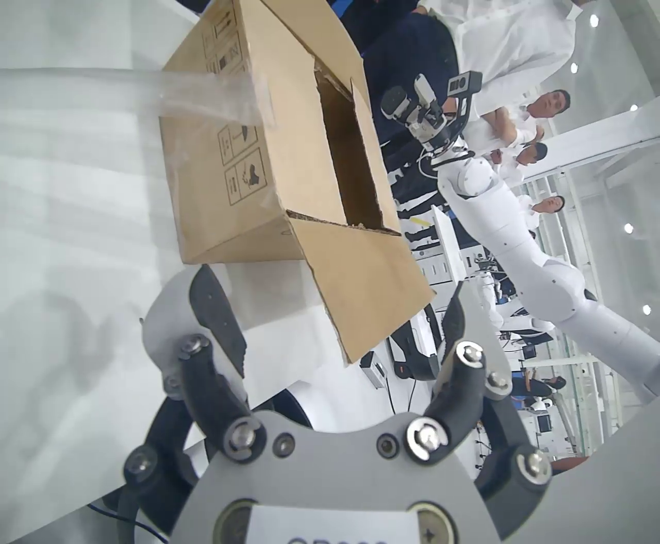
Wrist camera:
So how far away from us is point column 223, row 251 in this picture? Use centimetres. 25.9 centimetres.
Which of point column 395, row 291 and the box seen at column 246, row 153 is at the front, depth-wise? The box seen at column 246, row 153.
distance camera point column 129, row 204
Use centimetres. 24.2 centimetres.
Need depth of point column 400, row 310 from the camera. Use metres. 0.280 metres.
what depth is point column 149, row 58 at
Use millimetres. 284 millimetres.
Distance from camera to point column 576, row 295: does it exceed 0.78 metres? No.
